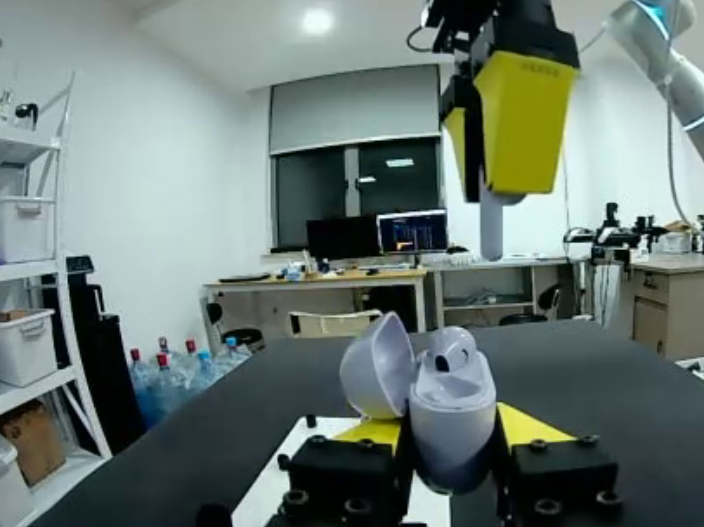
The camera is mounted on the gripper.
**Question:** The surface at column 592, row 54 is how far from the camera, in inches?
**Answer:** about 87 in

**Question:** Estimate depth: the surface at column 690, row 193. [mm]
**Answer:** about 2185 mm

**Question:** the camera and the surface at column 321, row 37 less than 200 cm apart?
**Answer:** no

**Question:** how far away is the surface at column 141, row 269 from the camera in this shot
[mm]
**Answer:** about 2062 mm

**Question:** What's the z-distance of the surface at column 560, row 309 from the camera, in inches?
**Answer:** about 94 in

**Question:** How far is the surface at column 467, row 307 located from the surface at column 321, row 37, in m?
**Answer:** about 2.27 m

